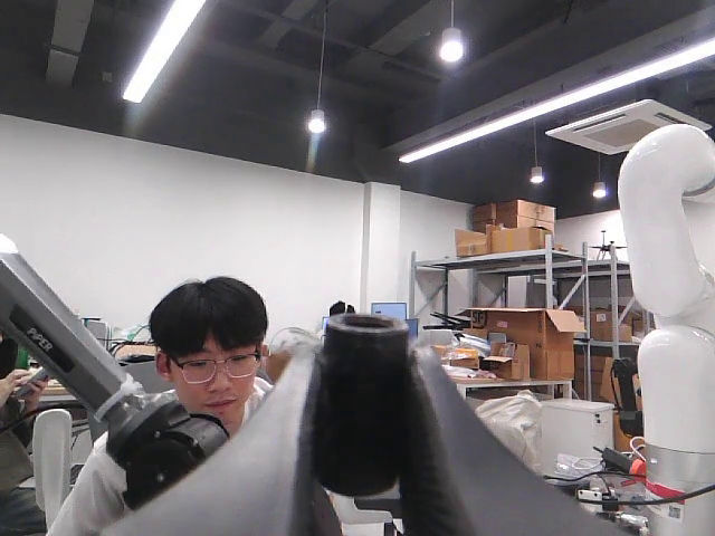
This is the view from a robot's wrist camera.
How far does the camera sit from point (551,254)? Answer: 3.91 meters.
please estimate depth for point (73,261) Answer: 3.42 meters.
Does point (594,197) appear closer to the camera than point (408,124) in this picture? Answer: No.
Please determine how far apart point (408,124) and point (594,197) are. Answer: 2.11 meters.
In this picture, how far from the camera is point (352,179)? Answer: 4.73 meters.
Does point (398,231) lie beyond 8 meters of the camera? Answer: No.
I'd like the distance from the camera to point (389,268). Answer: 4.70 meters.
